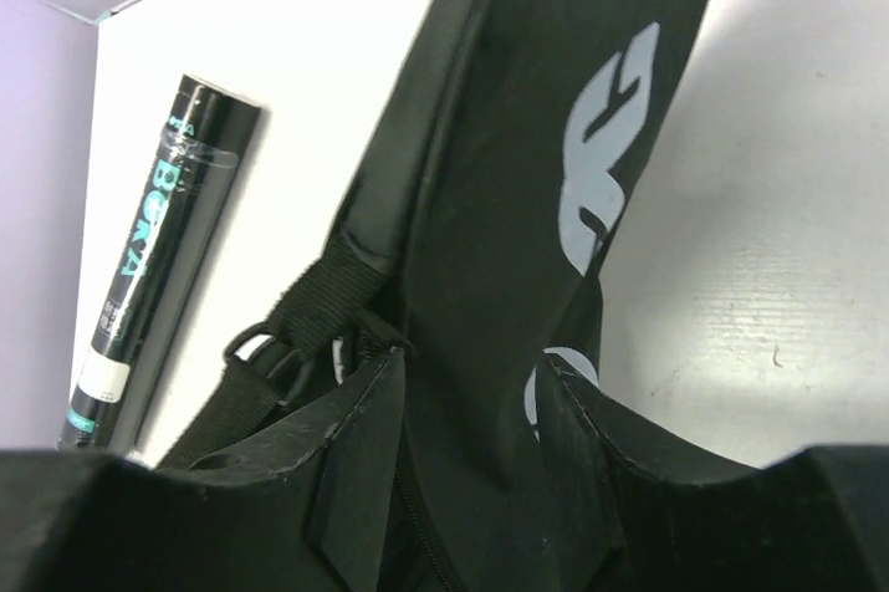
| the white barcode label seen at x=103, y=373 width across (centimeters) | 4.3 |
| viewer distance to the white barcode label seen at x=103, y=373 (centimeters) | 50.8 |
